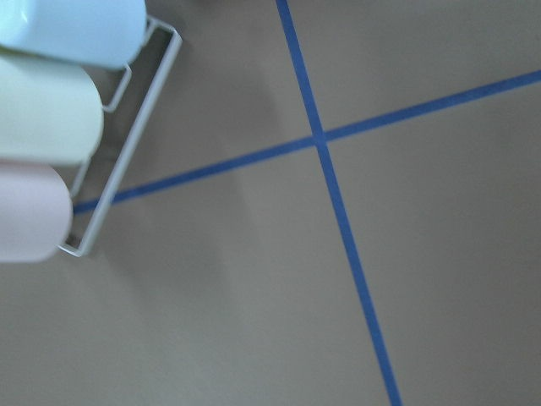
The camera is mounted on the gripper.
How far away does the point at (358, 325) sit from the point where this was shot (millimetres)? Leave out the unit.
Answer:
355
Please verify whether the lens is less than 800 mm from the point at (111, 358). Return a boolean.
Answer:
true
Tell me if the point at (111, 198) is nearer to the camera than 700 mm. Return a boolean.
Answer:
true
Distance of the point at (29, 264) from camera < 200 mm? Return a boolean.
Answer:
false
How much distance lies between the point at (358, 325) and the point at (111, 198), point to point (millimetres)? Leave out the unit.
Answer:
260
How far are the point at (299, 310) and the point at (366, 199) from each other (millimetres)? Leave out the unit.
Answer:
118
